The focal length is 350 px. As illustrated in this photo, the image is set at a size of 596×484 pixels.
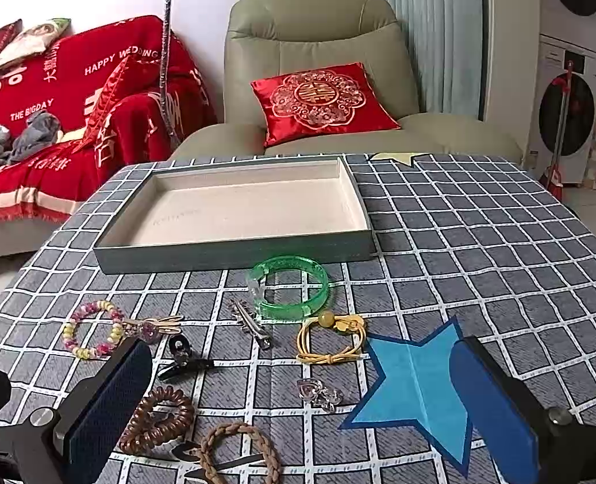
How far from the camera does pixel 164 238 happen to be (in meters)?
0.40

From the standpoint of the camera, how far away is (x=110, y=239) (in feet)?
1.19

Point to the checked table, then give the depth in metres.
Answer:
(481, 262), 0.331 metres

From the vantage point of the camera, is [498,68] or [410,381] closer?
[410,381]

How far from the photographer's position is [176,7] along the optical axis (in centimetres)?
147.9

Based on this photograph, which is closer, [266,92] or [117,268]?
[117,268]

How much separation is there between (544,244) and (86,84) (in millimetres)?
1833

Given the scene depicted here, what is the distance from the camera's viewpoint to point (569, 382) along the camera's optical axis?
19.8cm

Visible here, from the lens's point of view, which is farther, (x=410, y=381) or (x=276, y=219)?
(x=276, y=219)

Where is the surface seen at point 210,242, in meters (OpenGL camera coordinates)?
(-0.082, -0.001, -0.327)

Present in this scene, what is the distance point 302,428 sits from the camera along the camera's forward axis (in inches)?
8.00

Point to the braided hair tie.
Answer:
(241, 466)

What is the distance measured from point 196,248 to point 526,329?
310 mm

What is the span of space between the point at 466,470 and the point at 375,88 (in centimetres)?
132.8

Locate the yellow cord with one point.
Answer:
(330, 338)

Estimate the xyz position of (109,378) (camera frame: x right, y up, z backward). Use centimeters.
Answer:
(-5.1, -3.7, -8.0)

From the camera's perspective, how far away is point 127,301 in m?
0.31

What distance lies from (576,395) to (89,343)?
40.3cm

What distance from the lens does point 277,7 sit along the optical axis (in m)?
1.21

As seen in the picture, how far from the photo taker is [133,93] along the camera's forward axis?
3.535 feet
